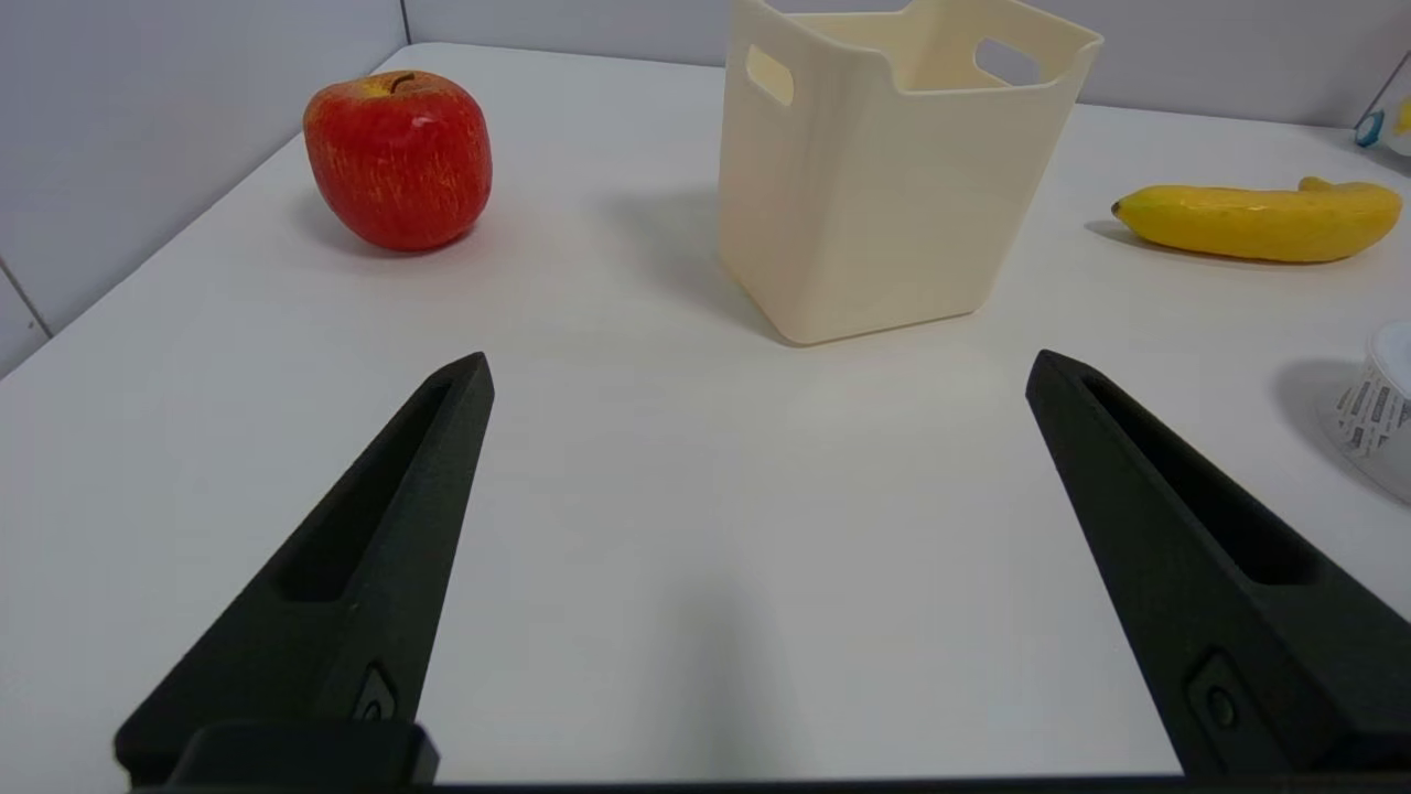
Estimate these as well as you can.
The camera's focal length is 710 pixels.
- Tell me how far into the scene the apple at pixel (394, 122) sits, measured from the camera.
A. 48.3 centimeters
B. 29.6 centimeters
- B.
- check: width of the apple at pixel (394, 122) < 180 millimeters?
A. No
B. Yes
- B.
